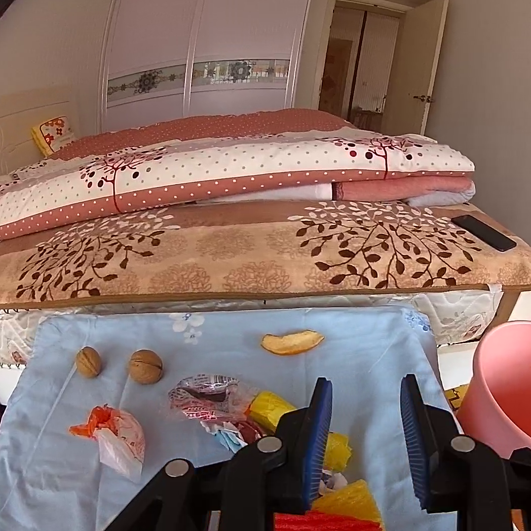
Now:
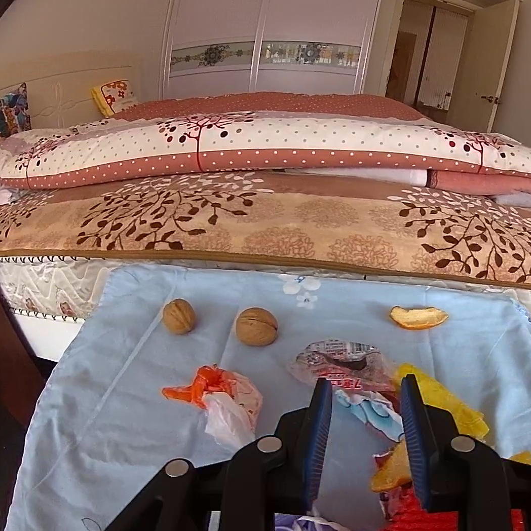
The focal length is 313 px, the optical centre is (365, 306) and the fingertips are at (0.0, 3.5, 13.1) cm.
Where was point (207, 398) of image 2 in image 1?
[96, 433]
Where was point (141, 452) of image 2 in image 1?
[65, 480]
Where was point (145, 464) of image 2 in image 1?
[68, 490]
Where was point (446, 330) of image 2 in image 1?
[324, 351]
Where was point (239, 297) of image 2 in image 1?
[136, 339]
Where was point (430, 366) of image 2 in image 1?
[302, 390]
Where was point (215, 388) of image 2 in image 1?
[103, 425]
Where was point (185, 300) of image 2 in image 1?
[92, 347]
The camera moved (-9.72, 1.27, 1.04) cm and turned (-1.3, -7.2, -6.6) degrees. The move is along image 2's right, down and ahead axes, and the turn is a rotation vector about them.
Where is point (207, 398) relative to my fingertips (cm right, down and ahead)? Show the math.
Same point in image 1: (96, 433)
Lens distortion: too large to triangulate
Depth ≈ 17.9 cm
Right of the camera ≈ -10.3 cm
Down from the camera ≈ 6.0 cm
From the fingertips = (right, down, depth) - fingertips = (-10.3, 6.0, 17.9) - (0.0, 3.5, 13.1) = (-10.3, 2.5, 4.8) cm
Between the fingers? no
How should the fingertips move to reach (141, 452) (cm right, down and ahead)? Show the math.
Same point in image 1: (65, 480)
Lens distortion: too large to triangulate
Depth ≈ 17.0 cm
Right of the camera ≈ -16.9 cm
Down from the camera ≈ 11.0 cm
From the fingertips = (right, down, depth) - fingertips = (-16.9, 11.0, 17.0) - (0.0, 3.5, 13.1) = (-16.9, 7.5, 3.9) cm
Between the fingers? no
